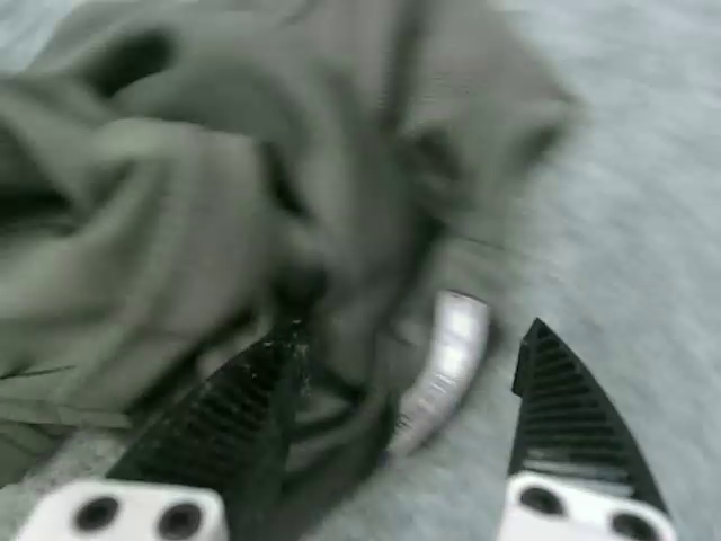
how far is the spot at pixel (243,51) from the shirt at (225,168) in real life
[cm] Return JSON.
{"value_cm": 3.2}

Camera-to-white neck label at (446,351) range? [cm] Return JSON.
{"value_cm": 15.9}

At what distance from the camera does the shirt at (225,168) appear? [cm] Return JSON.
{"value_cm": 13.5}

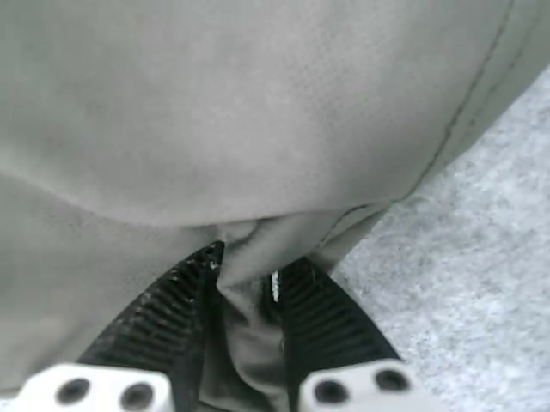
how far is the spot at pixel (342,341) from the olive shirt at (257,112) in real life
[cm] Return JSON.
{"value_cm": 5.7}

Camera-to-olive shirt at (257,112) range? [cm] Return JSON.
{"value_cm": 9.5}

At what distance from the camera does the spot at pixel (205,20) appear? [cm] Return JSON.
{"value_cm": 8.9}

